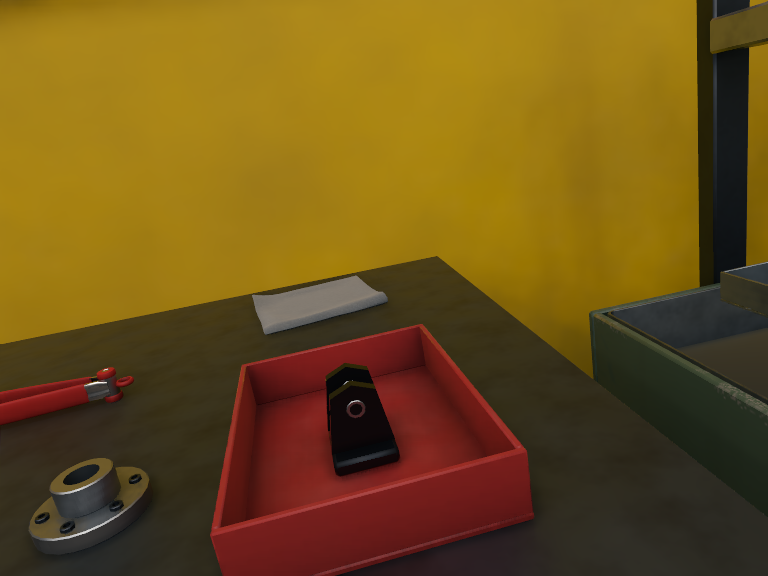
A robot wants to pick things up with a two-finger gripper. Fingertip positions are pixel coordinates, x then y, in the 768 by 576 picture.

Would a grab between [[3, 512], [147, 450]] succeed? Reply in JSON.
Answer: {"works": false, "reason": "misses"}

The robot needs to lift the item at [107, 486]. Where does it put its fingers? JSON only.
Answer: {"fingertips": [[8, 548], [167, 472]]}

